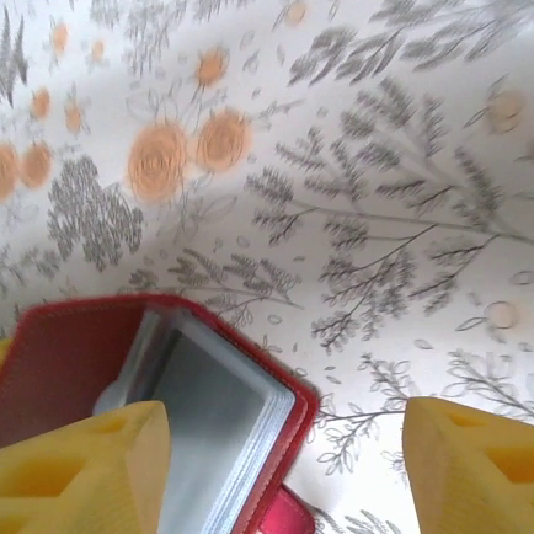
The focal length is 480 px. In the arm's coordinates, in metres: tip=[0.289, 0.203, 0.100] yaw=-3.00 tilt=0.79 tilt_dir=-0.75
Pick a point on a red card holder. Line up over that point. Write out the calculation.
Red card holder: pixel (70, 346)
Where the gripper would land: (419, 370)
Error right in the picture ≈ -0.107 m
Error up in the picture ≈ 0.010 m
Picture right, in the arm's axes = (cos(yaw), sin(yaw)) = (cos(-3.00), sin(-3.00)) = (-0.990, -0.141)
Picture up, in the arm's axes = (-sin(yaw), cos(yaw)) = (0.141, -0.990)
Move = error right × picture right + error up × picture up = -0.107 × (-0.990, -0.141) + 0.010 × (0.141, -0.990) = (0.107, 0.005) m
Target = tip + move = (0.289, 0.203) + (0.107, 0.005) = (0.396, 0.208) m
Distance to move = √(0.107² + 0.005²) = 0.107 m
Lined up before moving (within 0.02 m)? 0.107 ≥ 0.02, so no
